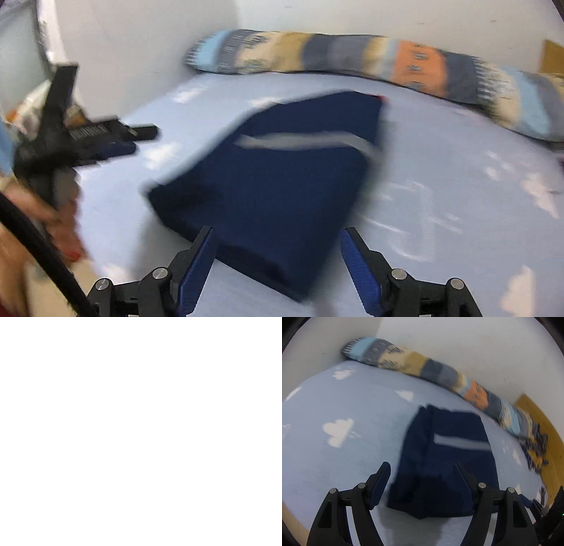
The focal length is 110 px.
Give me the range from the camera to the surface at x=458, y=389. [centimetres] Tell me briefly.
About 61.3cm from the camera.
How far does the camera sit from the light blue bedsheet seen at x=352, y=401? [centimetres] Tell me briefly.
Somewhere near 29.9cm.
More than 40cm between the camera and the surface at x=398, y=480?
No
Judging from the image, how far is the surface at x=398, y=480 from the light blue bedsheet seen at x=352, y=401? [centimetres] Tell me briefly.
30.1cm or so.
